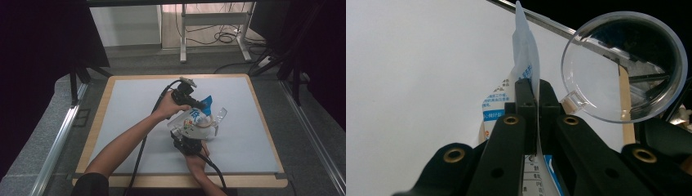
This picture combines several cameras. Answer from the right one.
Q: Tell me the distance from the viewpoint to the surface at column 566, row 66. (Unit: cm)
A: 15.5
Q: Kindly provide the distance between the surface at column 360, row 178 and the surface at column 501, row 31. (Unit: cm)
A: 28.4
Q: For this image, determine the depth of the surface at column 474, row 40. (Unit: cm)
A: 29.8
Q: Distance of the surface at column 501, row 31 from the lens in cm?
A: 32.9
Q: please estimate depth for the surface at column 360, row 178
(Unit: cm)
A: 17.0
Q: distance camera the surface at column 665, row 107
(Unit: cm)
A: 11.6
